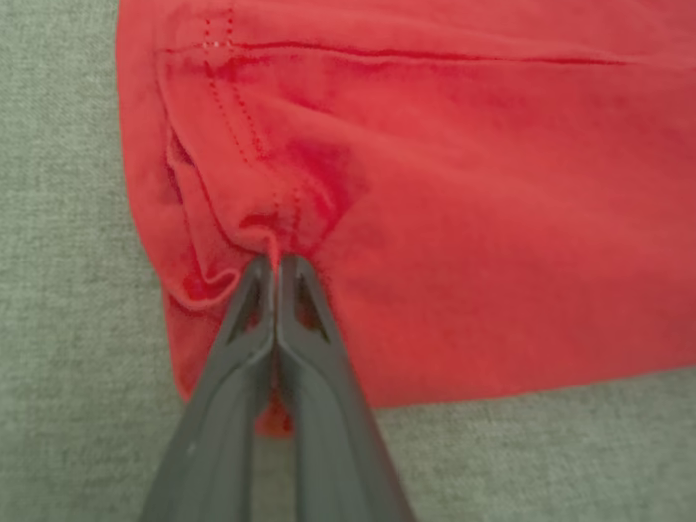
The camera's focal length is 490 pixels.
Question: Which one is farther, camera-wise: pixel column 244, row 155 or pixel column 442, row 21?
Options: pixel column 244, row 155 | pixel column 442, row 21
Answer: pixel column 442, row 21

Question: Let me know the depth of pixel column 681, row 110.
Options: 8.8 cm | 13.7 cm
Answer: 13.7 cm

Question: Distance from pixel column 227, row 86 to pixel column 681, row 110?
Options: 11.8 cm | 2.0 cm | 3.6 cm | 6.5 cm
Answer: 11.8 cm

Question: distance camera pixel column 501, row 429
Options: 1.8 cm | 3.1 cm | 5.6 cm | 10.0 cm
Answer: 10.0 cm

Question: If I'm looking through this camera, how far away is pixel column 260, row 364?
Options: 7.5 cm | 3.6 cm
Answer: 7.5 cm

